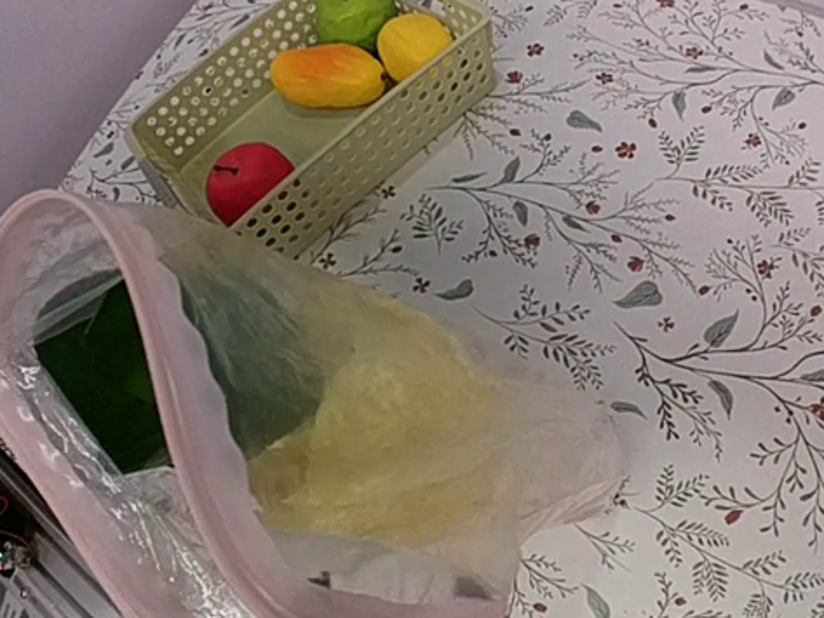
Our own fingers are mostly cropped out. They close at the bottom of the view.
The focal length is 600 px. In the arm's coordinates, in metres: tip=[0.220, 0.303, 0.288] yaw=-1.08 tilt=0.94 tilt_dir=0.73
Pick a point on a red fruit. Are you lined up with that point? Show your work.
Red fruit: at (244, 176)
Going straight down, the gripper lands at: (532, 574)
Gap right in the image ≈ -0.180 m
Gap up in the image ≈ 0.293 m
Image right, in the arm's axes = (cos(yaw), sin(yaw)) = (cos(-1.08), sin(-1.08)) = (0.471, -0.882)
Image up, in the arm's axes = (-sin(yaw), cos(yaw)) = (0.882, 0.471)
Move = gap right × image right + gap up × image up = -0.180 × (0.471, -0.882) + 0.293 × (0.882, 0.471) = (0.174, 0.297) m
New position = tip + move = (0.220, 0.303) + (0.174, 0.297) = (0.394, 0.600) m
Length of the move = √(0.174² + 0.297²) = 0.344 m
Lined up (within 0.02 m)? 0.344 ≥ 0.02, so no
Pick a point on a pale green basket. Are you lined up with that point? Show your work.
Pale green basket: at (344, 152)
Going straight down, the gripper lands at: (532, 574)
Gap right in the image ≈ -0.098 m
Gap up in the image ≈ 0.295 m
Image right, in the arm's axes = (cos(yaw), sin(yaw)) = (cos(-1.08), sin(-1.08)) = (0.471, -0.882)
Image up, in the arm's axes = (-sin(yaw), cos(yaw)) = (0.882, 0.471)
Move = gap right × image right + gap up × image up = -0.098 × (0.471, -0.882) + 0.295 × (0.882, 0.471) = (0.214, 0.225) m
New position = tip + move = (0.220, 0.303) + (0.214, 0.225) = (0.434, 0.528) m
Length of the move = √(0.214² + 0.225²) = 0.311 m
Lined up (within 0.02 m)? 0.311 ≥ 0.02, so no
